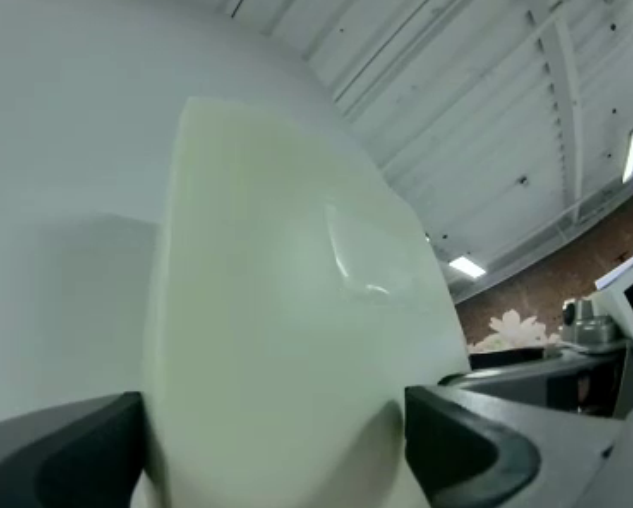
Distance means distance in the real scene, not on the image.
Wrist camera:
What is the Euclidean distance between the spot at [500, 290] and the spot at [54, 335]?
Answer: Approximately 6017 millimetres
From the spot at [417, 153], how far is the spot at [88, 211]?
Answer: Approximately 2213 millimetres
Measure how far the spot at [481, 272] and the spot at [126, 275] are from each other.
Answer: Approximately 4373 millimetres
please estimate depth for the spot at [54, 335]
Answer: Approximately 127 millimetres
Of the spot at [481, 272] and the spot at [309, 43], which has the smaller depth?
Answer: The spot at [309, 43]
Measured from the camera, is the spot at [88, 211] farther than the spot at [417, 153]?
Answer: Nope
How much distance separates the camera from the spot at [500, 290]?
Answer: Approximately 4686 millimetres
